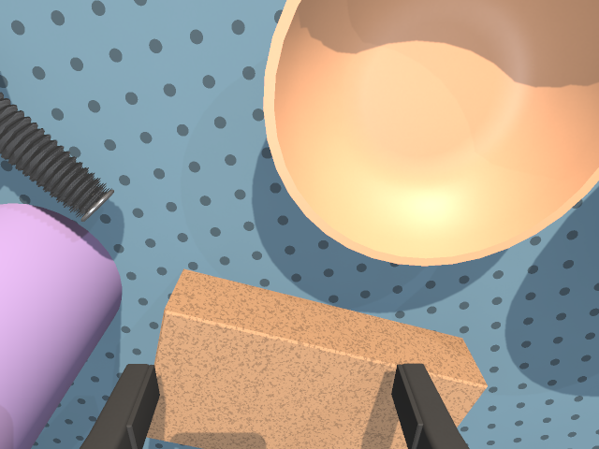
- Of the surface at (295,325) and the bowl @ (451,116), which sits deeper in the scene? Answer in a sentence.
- When the surface at (295,325) and the bowl @ (451,116) are compared by camera distance, the farther is the surface at (295,325).
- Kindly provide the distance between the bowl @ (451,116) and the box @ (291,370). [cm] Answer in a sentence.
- The vector from the bowl @ (451,116) to the box @ (291,370) has a length of 10.9 centimetres.
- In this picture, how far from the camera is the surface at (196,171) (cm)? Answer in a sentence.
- From where the picture was taken, the surface at (196,171) is about 14.4 centimetres away.
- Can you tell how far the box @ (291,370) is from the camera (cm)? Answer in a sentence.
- The box @ (291,370) lies at roughly 15.1 centimetres from the camera.
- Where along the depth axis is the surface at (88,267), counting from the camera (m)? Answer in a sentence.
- From the viewpoint of this photo, the surface at (88,267) is 0.146 metres away.
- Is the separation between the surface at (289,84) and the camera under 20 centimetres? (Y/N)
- Y
